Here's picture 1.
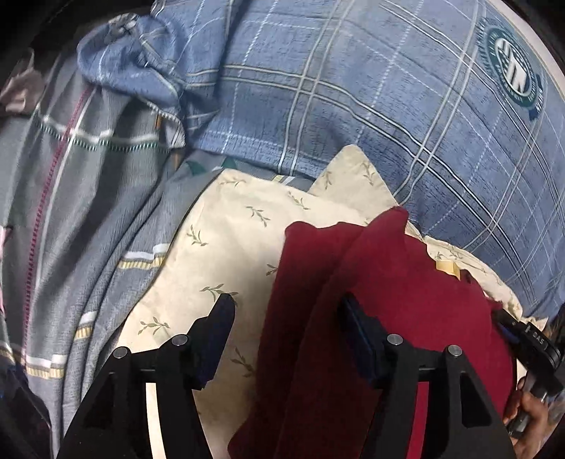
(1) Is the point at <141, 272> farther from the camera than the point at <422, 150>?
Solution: no
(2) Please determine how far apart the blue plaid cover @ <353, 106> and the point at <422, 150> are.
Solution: 89 millimetres
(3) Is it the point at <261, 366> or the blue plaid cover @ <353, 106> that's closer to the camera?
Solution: the point at <261, 366>
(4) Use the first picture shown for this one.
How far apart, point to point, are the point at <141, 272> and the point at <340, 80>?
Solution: 246 millimetres
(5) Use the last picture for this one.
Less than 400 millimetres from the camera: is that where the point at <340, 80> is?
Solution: yes
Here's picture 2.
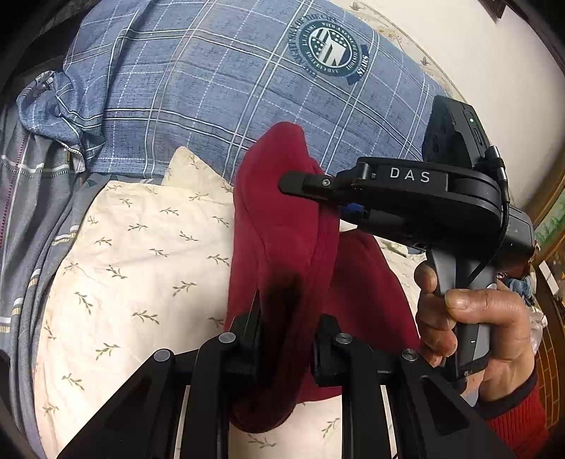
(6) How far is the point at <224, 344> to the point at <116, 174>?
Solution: 360 millimetres
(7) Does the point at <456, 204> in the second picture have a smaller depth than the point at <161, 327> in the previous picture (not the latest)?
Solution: yes
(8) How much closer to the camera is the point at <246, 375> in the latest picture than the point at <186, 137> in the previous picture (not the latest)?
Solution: 154 millimetres
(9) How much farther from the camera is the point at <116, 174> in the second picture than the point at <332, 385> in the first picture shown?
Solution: 182 millimetres
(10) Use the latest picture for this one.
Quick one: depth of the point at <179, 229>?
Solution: 247 millimetres
